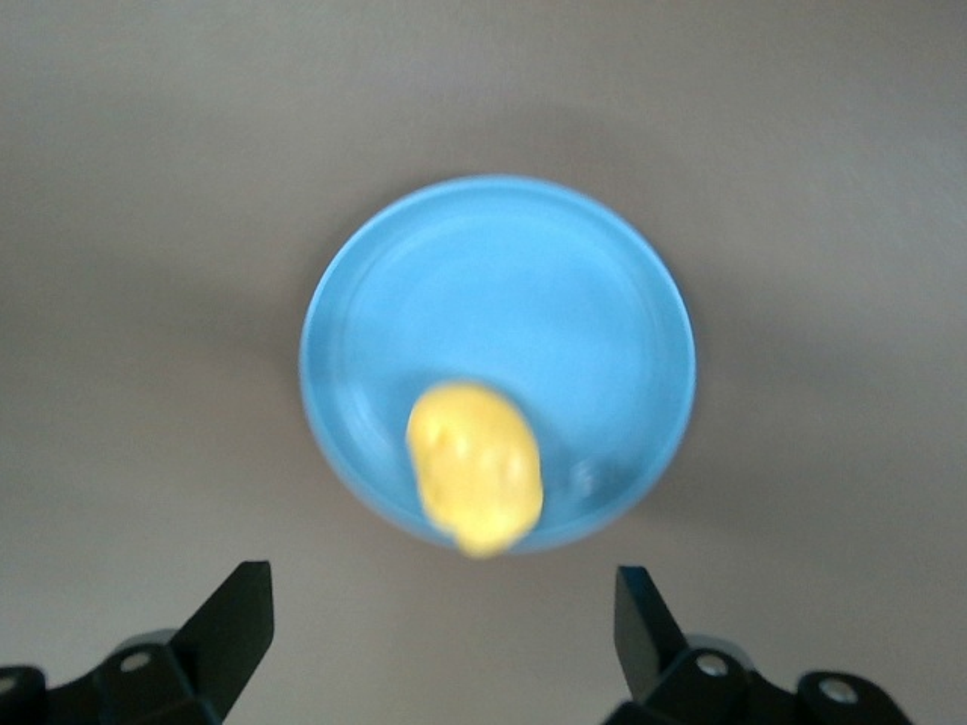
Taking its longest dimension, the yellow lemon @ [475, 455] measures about four inches.
